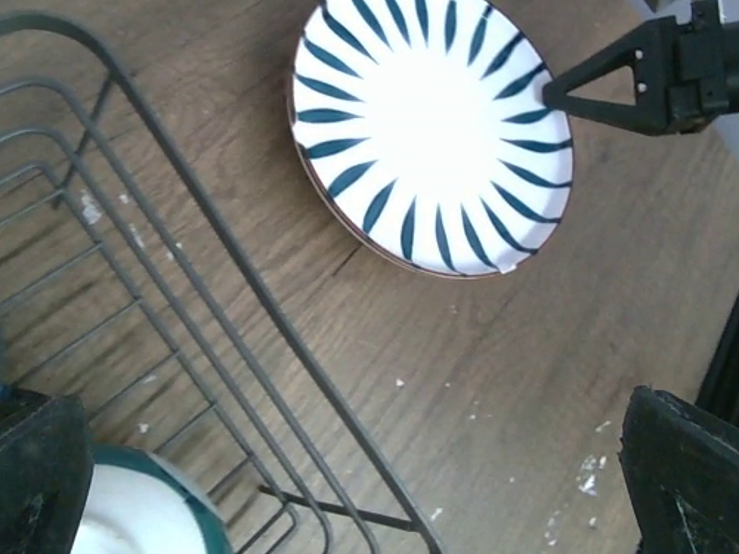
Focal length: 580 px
Operator: Using clock directions with 12 straight ahead, is the dish rack near [18, 175] nearer 3 o'clock or 9 o'clock for someone behind the camera facing the same way?
Robot: 9 o'clock
Operator: For the quickest grab of the dish rack near [18, 175], should the gripper parked at the left or right edge of the picture be used?
Robot: Left
